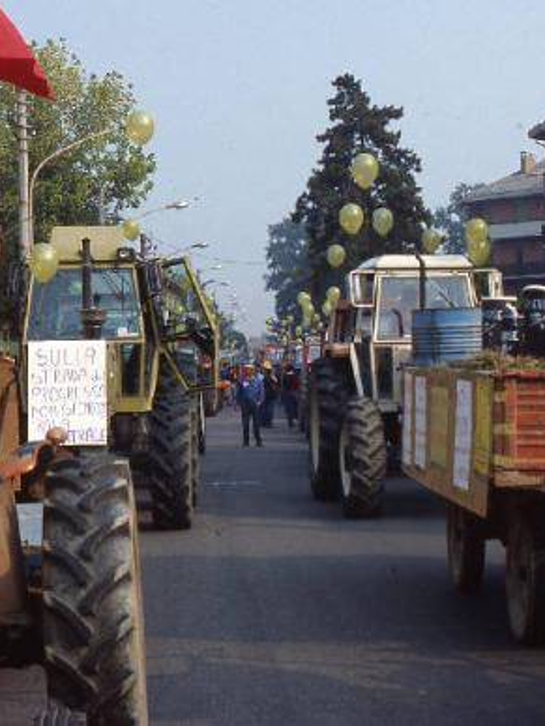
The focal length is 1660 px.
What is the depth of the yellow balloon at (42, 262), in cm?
1610.9
